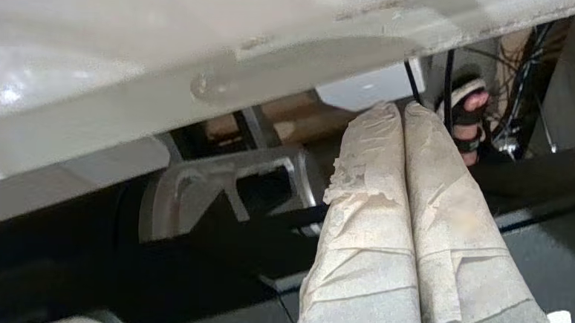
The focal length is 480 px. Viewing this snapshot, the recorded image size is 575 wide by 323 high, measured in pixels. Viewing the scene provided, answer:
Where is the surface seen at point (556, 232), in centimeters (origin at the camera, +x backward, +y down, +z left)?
(-14.3, 2.3, -8.7)

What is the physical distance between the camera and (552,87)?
2.677ft

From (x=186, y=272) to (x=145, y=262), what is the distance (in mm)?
23

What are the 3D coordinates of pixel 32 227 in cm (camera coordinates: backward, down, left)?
(-32.2, 4.1, 15.5)

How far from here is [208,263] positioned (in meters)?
0.185

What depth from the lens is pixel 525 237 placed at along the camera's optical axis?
146 millimetres

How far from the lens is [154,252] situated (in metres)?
0.204

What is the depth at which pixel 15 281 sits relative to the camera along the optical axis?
23.4 centimetres

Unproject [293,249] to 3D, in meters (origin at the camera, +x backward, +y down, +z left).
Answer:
(-0.170, 0.031, -0.003)

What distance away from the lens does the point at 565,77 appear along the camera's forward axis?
77.2 centimetres

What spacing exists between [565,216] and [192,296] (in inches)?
5.14

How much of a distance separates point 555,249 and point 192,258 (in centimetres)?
13.1

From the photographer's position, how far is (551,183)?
5.87 inches

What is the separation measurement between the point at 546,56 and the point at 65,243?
2.727 feet

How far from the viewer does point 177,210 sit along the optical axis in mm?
284

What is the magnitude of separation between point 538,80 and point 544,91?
0.025 metres

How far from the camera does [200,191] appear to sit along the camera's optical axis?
1.024 ft
